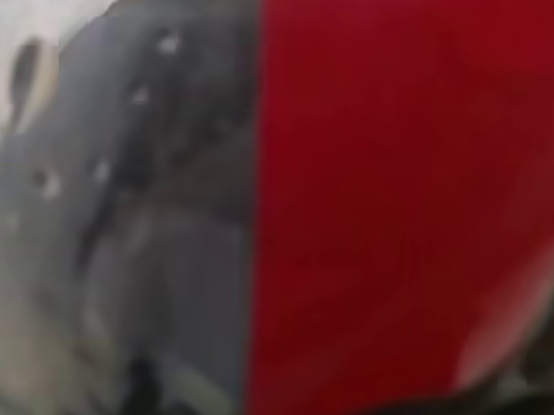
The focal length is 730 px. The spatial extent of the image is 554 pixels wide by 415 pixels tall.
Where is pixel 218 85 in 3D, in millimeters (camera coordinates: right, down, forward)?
(-10, -20, 116)

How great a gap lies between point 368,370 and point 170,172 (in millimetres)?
43

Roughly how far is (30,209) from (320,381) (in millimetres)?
70

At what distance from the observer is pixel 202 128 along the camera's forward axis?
0.370ft

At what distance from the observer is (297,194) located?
0.10 metres

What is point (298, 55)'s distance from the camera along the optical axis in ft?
0.37

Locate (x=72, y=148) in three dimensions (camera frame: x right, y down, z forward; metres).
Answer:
(-0.037, -0.011, 0.128)

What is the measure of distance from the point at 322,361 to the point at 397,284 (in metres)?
0.01

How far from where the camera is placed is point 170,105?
4.66 inches

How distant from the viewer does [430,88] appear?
0.365 ft

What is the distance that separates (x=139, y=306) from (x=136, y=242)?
1.1 centimetres

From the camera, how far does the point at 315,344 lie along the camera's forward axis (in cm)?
9.8

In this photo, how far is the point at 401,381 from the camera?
0.10m

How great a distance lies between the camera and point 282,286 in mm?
100

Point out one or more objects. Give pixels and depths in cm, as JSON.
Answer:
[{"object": "dark drink", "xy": [161, 300], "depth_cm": 10.7}, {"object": "red label strip", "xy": [425, 83], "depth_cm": 11.1}]
